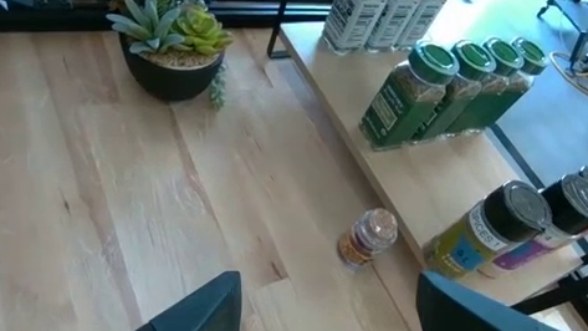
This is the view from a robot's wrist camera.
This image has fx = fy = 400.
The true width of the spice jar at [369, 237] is 32 mm.
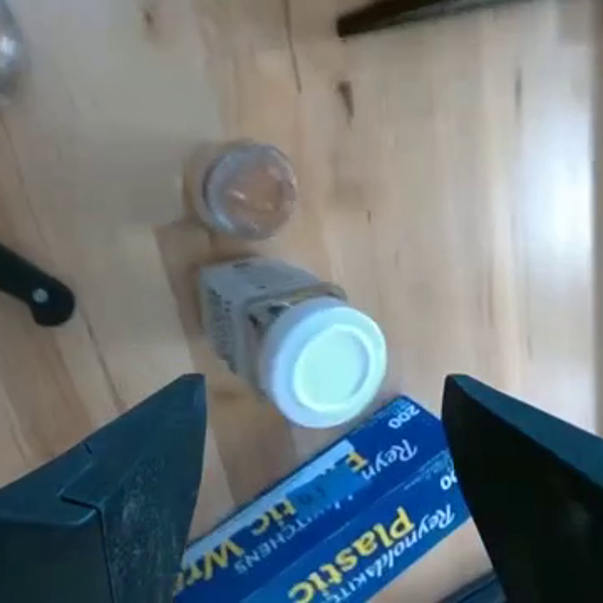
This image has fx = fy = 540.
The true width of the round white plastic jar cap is 44 mm.
